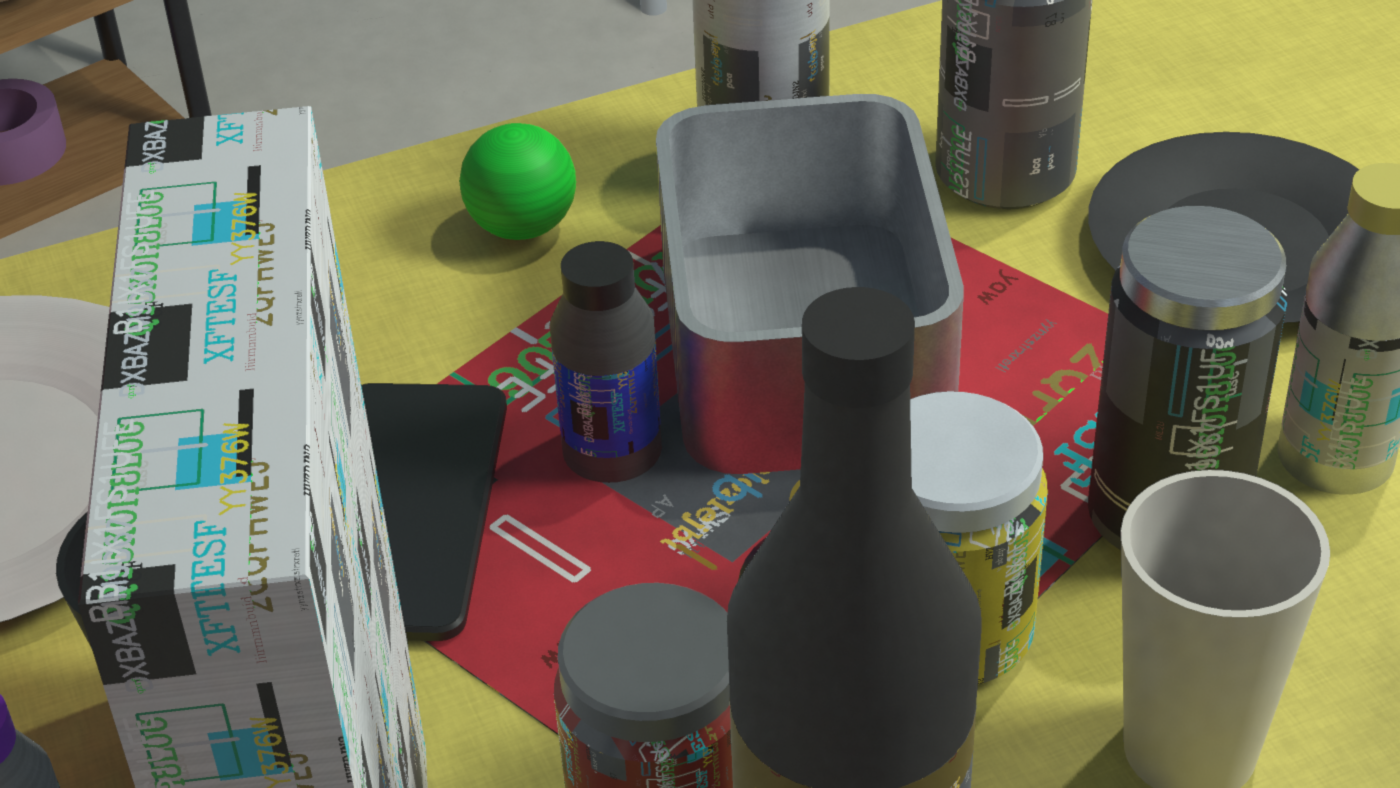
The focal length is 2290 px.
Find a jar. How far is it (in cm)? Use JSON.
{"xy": [1185, 355], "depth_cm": 86.7}
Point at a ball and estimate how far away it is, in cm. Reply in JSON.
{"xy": [517, 181], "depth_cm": 109.0}
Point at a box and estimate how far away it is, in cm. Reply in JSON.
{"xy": [240, 480], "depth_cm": 56.9}
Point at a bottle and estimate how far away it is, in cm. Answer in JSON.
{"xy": [605, 366], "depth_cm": 95.3}
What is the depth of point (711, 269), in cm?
110.0
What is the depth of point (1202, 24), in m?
1.25
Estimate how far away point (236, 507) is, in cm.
56.2
